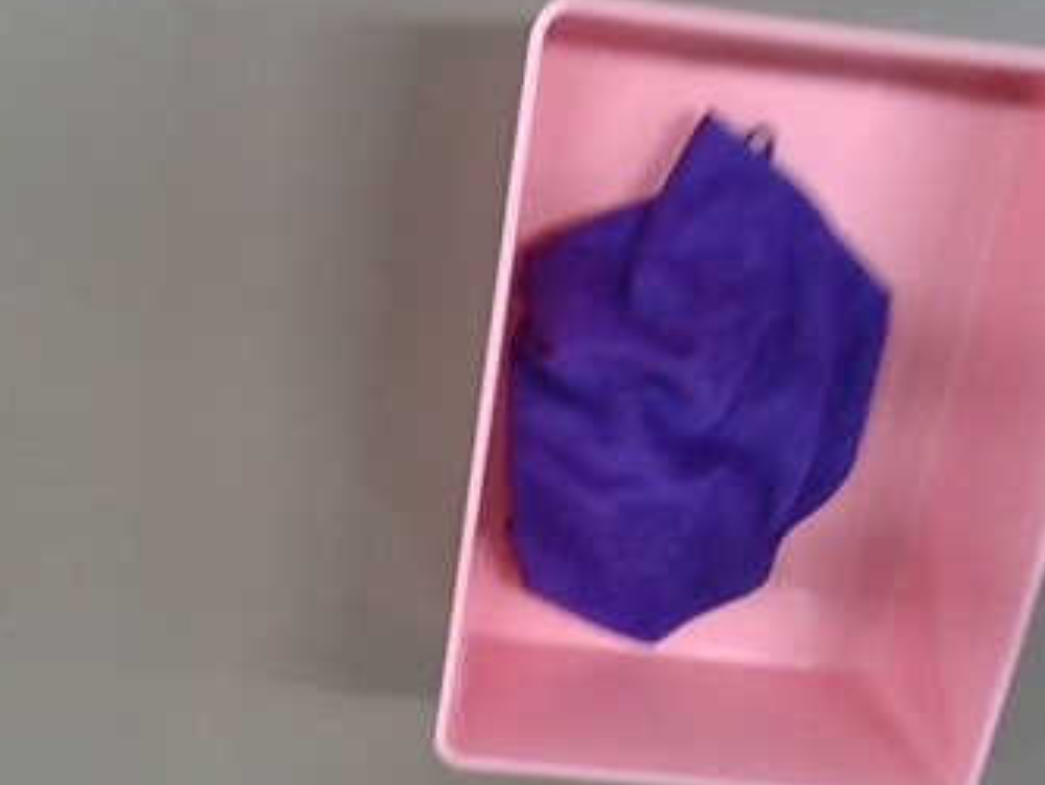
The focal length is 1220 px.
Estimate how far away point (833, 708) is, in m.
0.601
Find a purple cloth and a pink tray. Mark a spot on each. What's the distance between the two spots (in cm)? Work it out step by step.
Purple cloth: at (701, 331), depth ≈ 54.4 cm
Pink tray: at (996, 174), depth ≈ 54.5 cm
Offset across the image ≈ 15.2 cm
Depth offset = 54.5 - 54.4 = 0.1 cm
Total distance = √(offset across the image² + depth offset²) = √(15.2² + 0.1²) = 15.2 cm
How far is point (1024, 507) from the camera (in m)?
0.514
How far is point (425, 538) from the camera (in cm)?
60.7
